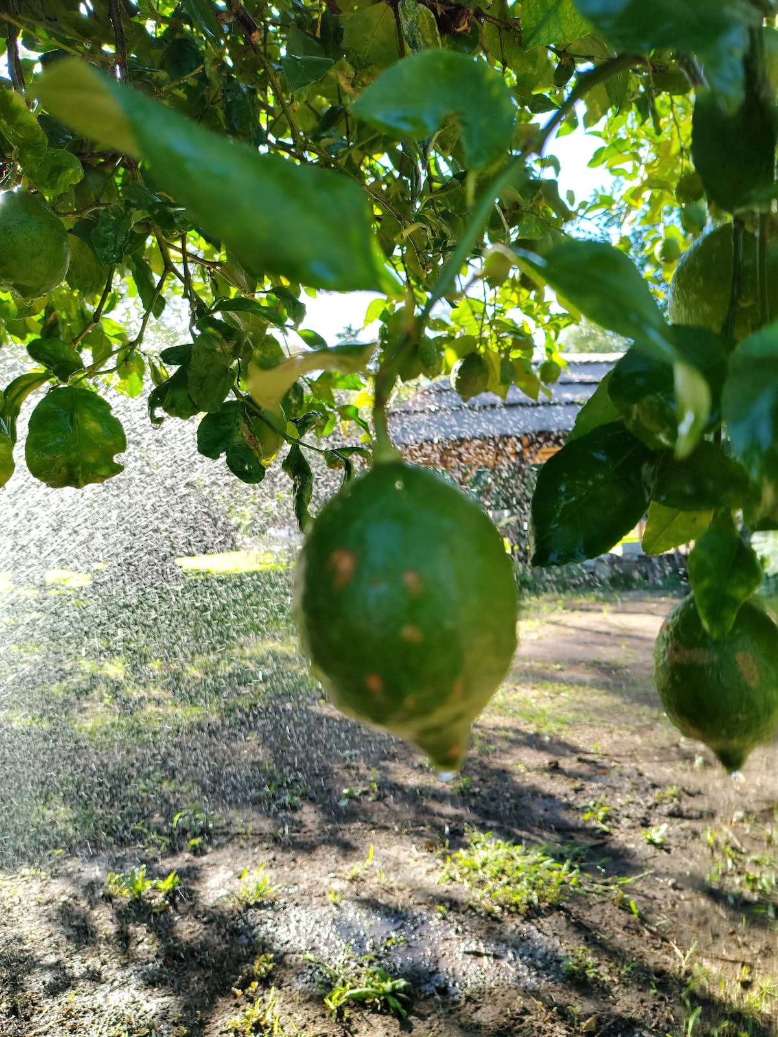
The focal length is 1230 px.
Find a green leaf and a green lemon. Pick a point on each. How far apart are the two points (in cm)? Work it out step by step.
Green leaf: pixel (229, 185), depth: about 29.5 cm
Green lemon: pixel (407, 606), depth: about 35.6 cm
Difference in the image plane: about 11.5 cm
Depth difference = 35.6 - 29.5 = 6.1 cm
Straight-line distance = sqrt(difference in the image plane^2 + depth difference^2) = sqrt(11.5^2 + 6.1^2) = 13.0 cm
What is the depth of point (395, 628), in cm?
35.5
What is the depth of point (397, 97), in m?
0.345
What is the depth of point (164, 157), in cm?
29.3
